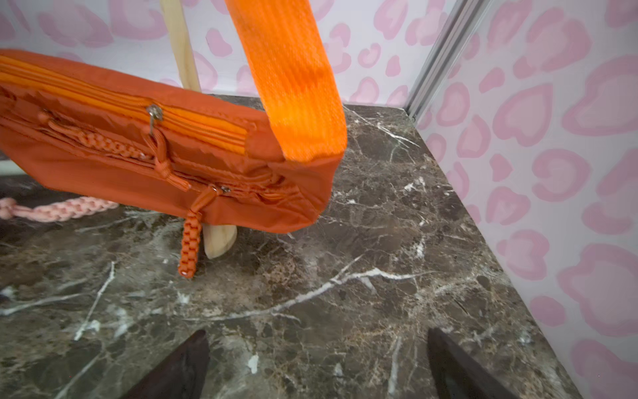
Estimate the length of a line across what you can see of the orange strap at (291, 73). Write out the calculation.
True size ≈ 3.2 cm
Opposite edges: (256, 86), (328, 61)
Apparent size = √((328 - 256)² + (86 - 61)²) = 76 px
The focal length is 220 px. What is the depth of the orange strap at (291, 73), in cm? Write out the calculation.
Distance from the camera = focal length × true size / apparent size = 220 × 3.2 / 76 = 9.3 cm
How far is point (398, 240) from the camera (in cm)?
26.7
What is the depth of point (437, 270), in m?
0.255
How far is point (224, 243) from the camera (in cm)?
21.2
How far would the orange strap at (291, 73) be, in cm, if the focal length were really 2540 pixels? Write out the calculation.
Distance from the camera = focal length × true size / apparent size = 2540 × 3.2 / 76 = 106.9 cm
